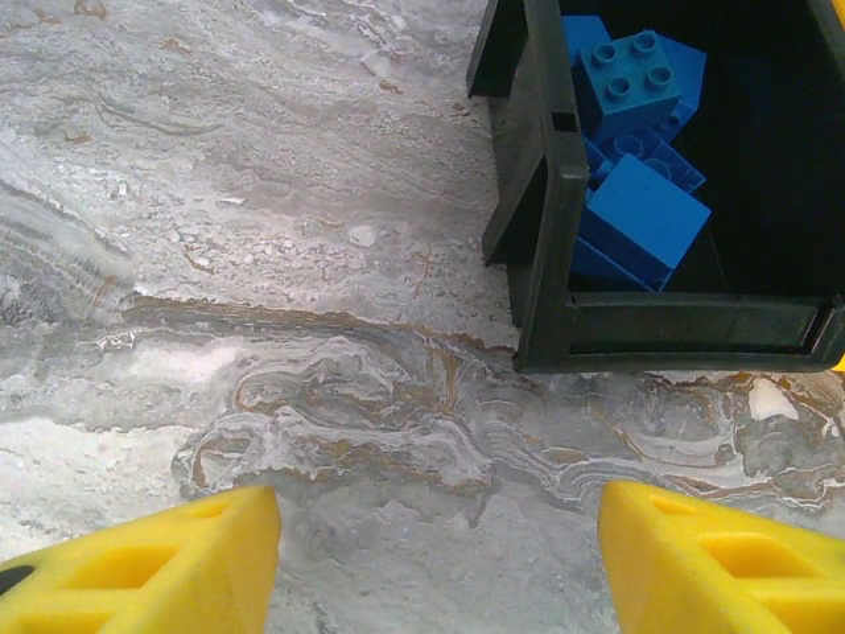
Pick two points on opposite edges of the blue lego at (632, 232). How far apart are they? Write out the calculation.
Real span ≈ 4.1 cm
Endpoints: (605, 276), (667, 179)
Span in pixels = √((667 − 605)² + (276 − 179)²) = 115 px
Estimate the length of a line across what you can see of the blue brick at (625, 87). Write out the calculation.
Real span ≈ 3.6 cm
Endpoints: (612, 41), (638, 130)
Span in pixels = √((638 − 612)² + (130 − 41)²) = 93 px
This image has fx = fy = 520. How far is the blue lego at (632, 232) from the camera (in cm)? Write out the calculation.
Depth = focal length × real span ÷ span in pixels = 520 × 4.1 ÷ 115 = 18.5 cm
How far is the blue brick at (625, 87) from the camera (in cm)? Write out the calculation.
Depth = focal length × real span ÷ span in pixels = 520 × 3.6 ÷ 93 = 20.1 cm
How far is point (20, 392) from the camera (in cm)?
16.7
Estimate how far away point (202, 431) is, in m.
0.172
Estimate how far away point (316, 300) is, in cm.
19.6
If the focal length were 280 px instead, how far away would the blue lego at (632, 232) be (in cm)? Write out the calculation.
Depth = focal length × real span ÷ span in pixels = 280 × 4.1 ÷ 115 = 10.0 cm
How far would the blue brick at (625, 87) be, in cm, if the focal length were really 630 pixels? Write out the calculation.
Depth = focal length × real span ÷ span in pixels = 630 × 3.6 ÷ 93 = 24.4 cm
